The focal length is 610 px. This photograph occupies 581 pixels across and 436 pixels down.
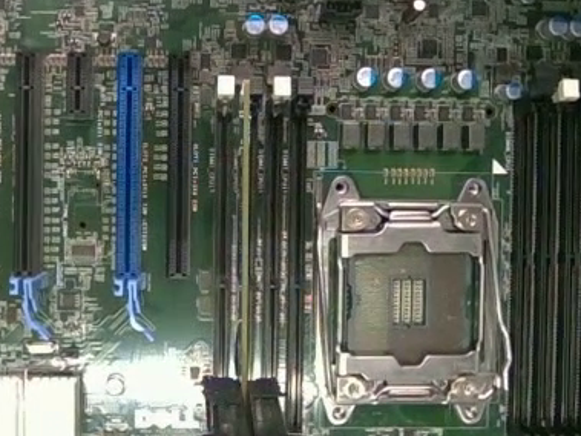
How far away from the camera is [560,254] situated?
270 millimetres

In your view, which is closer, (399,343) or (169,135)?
(169,135)

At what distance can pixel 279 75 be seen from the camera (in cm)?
24.6

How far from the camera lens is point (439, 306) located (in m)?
0.265

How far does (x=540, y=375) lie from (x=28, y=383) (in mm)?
212

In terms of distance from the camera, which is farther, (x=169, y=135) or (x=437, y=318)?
(x=437, y=318)

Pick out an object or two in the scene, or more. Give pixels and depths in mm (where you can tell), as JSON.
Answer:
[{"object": "silver processor socket", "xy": [408, 297], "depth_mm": 262}, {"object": "ram", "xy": [246, 226]}]

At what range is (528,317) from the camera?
0.888 ft

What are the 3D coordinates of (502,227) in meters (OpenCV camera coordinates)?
(0.089, 0.004, 0.269)

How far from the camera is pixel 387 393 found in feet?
0.863

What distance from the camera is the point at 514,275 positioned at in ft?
0.880

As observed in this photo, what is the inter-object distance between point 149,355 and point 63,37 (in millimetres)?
137

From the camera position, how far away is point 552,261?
0.270m

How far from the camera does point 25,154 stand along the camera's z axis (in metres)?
0.236

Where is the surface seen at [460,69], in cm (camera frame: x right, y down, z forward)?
(7.1, -6.3, 26.0)

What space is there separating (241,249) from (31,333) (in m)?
0.094

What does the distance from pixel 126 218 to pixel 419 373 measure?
0.450 feet
